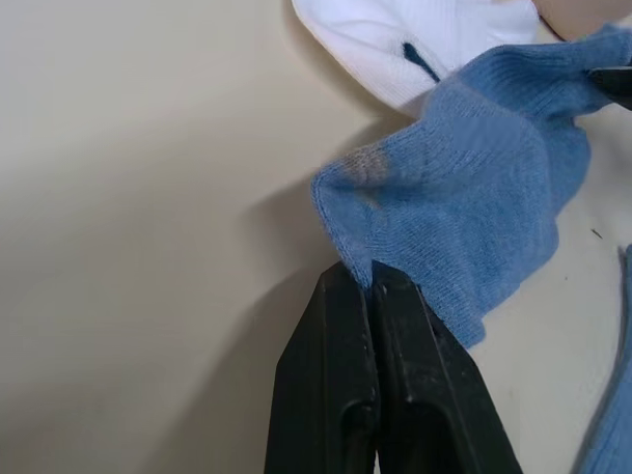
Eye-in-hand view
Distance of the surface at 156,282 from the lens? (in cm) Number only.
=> 8.6
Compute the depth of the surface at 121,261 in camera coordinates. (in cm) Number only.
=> 8.4
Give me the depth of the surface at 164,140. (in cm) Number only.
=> 10.0
